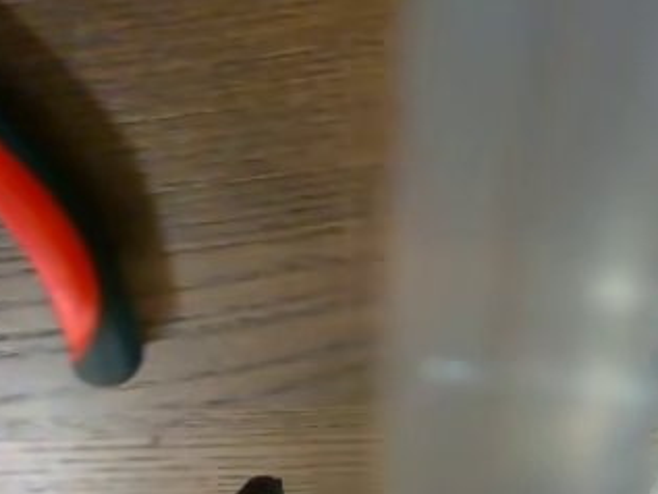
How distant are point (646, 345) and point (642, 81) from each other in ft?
0.168

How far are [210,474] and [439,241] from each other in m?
0.071

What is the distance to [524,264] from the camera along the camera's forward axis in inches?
4.83

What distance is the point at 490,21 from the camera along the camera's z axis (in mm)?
107

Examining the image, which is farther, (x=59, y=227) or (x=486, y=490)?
(x=486, y=490)

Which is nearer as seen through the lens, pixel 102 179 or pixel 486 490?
pixel 102 179

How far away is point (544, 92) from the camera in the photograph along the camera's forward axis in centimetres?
11.1

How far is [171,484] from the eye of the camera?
14.8 centimetres

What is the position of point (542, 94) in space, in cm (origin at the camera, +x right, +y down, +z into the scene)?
(3.6, -2.5, 11.1)

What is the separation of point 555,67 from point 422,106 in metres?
0.023

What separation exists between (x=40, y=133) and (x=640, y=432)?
12.9cm

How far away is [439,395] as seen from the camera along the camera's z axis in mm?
135

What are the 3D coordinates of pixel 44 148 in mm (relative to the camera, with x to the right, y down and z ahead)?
(-48, -17, 120)

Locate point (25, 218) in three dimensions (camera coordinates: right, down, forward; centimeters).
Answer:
(-5.0, -0.5, 11.6)

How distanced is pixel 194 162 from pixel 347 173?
1.06 inches

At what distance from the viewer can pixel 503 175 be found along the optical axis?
0.382ft

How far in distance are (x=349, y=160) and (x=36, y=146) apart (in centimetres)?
5.2

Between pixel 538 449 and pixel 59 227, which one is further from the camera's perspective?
pixel 538 449

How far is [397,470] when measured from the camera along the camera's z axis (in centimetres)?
14.2

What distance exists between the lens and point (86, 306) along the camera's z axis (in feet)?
0.400

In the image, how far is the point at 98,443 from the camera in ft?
0.476
